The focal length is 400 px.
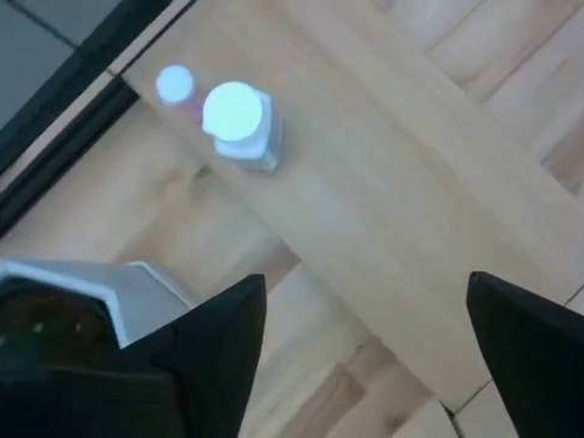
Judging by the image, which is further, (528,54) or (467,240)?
(528,54)

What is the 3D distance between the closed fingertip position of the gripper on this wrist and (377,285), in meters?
0.22

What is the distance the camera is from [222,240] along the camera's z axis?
1.271 feet

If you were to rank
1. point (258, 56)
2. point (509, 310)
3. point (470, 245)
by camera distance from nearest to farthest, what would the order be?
point (509, 310) < point (470, 245) < point (258, 56)

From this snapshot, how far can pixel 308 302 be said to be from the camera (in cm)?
37.2

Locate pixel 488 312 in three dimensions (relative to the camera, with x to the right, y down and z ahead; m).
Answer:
(0.047, 0.022, 0.089)

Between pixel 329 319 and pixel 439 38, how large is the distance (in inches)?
11.41

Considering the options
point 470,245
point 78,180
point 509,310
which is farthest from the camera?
point 78,180

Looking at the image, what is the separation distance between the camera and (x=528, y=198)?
0.31m

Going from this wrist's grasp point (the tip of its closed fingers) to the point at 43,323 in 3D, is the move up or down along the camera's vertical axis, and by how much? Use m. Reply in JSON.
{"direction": "down", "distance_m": 0.044}

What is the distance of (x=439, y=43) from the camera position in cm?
36.8

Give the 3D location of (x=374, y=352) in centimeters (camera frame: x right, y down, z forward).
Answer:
(7.7, 12.5, 36.1)

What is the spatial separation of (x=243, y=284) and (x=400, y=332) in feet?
0.82

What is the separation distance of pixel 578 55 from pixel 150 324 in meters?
0.44

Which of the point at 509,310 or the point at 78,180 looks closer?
the point at 509,310

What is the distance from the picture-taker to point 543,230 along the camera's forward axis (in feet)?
0.99

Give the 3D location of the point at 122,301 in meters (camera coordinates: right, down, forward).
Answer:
(-0.107, 0.052, 0.261)

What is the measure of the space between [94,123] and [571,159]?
45.3 centimetres

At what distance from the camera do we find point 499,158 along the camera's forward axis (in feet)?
1.02

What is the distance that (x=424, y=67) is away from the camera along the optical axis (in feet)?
1.07

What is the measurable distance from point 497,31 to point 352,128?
0.596ft

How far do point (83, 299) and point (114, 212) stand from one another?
0.507 ft

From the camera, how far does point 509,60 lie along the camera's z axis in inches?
14.09

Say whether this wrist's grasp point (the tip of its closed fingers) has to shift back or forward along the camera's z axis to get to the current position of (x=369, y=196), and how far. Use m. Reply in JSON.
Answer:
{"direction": "forward", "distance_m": 0.218}

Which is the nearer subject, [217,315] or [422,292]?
[217,315]

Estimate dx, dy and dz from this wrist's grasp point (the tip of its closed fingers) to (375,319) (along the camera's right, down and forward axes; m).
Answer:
(0.048, 0.063, 0.212)

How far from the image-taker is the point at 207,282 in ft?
1.27
